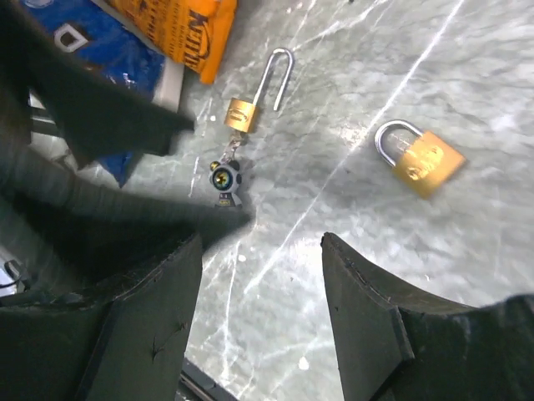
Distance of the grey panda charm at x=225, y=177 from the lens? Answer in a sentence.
From where the picture was taken, the grey panda charm at x=225, y=177 is about 29.8 centimetres away.
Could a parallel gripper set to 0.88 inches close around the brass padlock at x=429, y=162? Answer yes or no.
No
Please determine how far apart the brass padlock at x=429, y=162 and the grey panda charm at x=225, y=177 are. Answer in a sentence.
Going straight from the brass padlock at x=429, y=162 to the grey panda charm at x=225, y=177 covers 16.8 centimetres.
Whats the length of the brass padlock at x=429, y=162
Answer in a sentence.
In real life, the brass padlock at x=429, y=162 is about 6.0 centimetres long.
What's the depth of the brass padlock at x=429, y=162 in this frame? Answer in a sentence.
The brass padlock at x=429, y=162 is at a depth of 21.6 centimetres.
